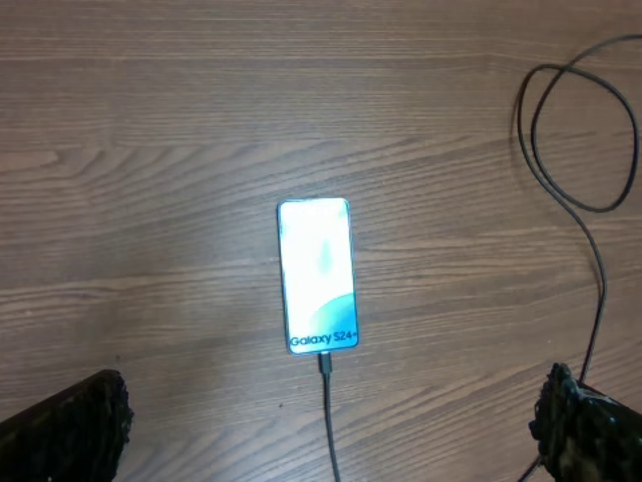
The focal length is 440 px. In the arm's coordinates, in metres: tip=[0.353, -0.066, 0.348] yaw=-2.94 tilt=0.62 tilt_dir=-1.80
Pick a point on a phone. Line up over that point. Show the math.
Phone: pixel (314, 220)
Where the gripper would land: (236, 309)
Offset right in the image ≈ 0.076 m
Offset up in the image ≈ 0.093 m
Image right, in the arm's axes = (cos(yaw), sin(yaw)) = (cos(-2.94), sin(-2.94)) = (-0.980, -0.200)
Image up, in the arm's axes = (-sin(yaw), cos(yaw)) = (0.200, -0.980)
Move = offset right * image right + offset up * image up = 0.076 * (-0.980, -0.200) + 0.093 * (0.200, -0.980) = (-0.056, -0.106) m
Target = tip + move = (0.353, -0.066) + (-0.056, -0.106) = (0.297, -0.172) m
Distance to move = sqrt((-0.056)^2 + (-0.106)^2) = 0.120 m
Lined up already (within 0.02 m)? 0.120 >= 0.02, so no
